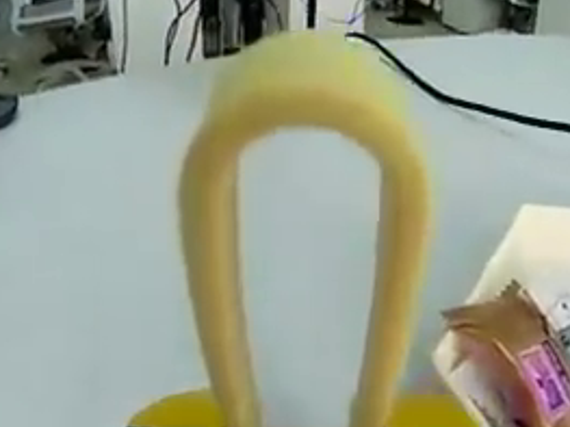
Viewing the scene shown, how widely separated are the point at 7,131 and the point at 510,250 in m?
0.429

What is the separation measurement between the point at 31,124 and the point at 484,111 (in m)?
0.421

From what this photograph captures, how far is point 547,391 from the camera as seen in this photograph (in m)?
0.125

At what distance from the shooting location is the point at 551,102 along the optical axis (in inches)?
16.41

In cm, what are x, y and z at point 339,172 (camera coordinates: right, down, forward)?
(3.6, -2.8, 30.6)

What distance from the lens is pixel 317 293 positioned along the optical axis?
215 mm

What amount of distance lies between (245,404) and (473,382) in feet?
0.342

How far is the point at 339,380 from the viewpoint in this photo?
0.174 m

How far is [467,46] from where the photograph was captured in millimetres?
583

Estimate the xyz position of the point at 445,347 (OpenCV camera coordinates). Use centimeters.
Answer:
(5.5, 4.7, 14.6)

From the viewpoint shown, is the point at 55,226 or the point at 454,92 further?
the point at 454,92

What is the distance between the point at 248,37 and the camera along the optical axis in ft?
2.436

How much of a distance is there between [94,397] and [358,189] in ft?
0.648

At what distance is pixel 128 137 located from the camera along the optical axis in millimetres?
356

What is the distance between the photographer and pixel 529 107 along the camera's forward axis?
402 mm

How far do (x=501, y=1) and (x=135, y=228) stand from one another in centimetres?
386.6

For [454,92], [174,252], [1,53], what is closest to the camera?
[174,252]

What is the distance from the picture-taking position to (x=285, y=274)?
22.7 cm

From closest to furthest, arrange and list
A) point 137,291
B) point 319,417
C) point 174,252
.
point 319,417, point 137,291, point 174,252

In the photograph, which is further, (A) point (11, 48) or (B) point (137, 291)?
(A) point (11, 48)

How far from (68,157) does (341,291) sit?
9.61 inches

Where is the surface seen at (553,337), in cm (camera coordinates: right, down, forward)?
(9.5, 4.6, 13.9)

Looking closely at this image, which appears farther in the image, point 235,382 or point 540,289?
point 540,289
